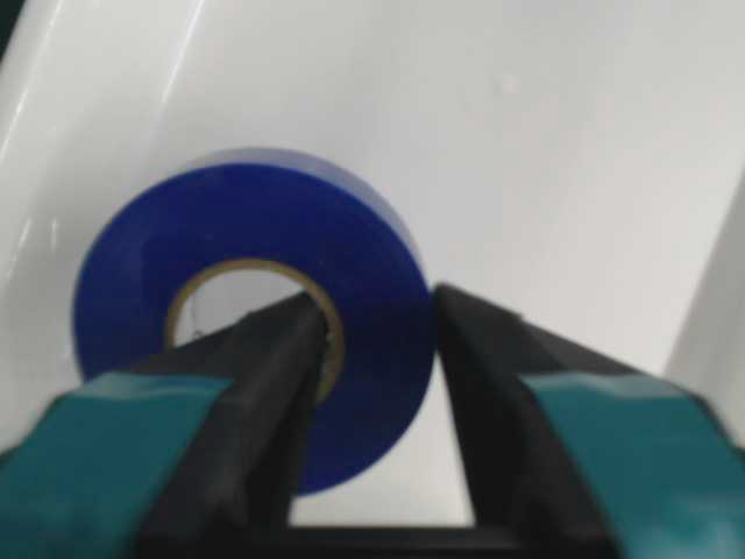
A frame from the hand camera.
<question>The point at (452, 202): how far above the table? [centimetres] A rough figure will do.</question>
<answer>0</answer>
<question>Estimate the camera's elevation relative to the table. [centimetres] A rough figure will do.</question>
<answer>20</answer>
